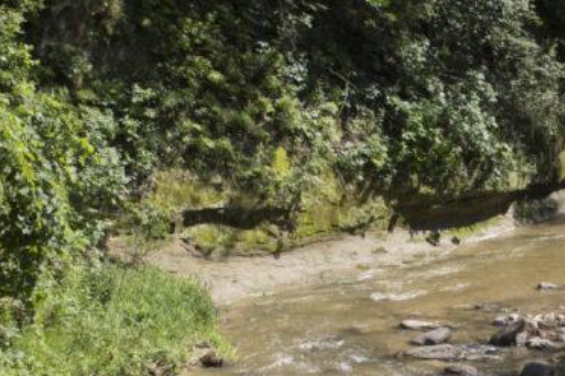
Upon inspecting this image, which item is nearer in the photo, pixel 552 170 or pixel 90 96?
pixel 90 96

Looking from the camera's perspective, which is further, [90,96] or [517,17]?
[517,17]

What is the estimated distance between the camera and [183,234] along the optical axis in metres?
14.8

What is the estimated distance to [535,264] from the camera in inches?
624

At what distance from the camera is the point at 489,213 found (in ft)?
62.0

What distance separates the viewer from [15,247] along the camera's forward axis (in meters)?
9.61

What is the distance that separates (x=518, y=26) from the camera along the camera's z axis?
19.4 meters

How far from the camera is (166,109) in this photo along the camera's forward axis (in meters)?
15.2

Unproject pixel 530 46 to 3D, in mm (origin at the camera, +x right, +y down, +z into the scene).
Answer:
(4246, -2427, 19800)

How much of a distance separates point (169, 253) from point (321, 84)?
4126 millimetres

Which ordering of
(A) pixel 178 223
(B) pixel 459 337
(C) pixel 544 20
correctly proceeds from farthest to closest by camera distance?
(C) pixel 544 20 → (A) pixel 178 223 → (B) pixel 459 337

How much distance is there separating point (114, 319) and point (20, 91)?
7.80ft

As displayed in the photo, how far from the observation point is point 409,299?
14.0 m

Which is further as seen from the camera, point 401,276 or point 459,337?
point 401,276

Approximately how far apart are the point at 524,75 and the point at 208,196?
711 centimetres

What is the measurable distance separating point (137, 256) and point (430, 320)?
3453mm

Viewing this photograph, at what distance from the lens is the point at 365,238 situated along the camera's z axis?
54.9 feet

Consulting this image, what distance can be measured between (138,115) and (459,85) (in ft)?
19.8

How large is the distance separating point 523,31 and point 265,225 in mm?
7043

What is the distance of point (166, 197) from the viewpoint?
14687mm

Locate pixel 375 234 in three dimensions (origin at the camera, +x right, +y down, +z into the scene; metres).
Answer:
(1.37, 0.68, 16.93)

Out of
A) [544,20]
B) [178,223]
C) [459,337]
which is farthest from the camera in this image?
[544,20]

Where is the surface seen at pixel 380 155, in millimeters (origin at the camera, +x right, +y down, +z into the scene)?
(1429, -473, 16917)
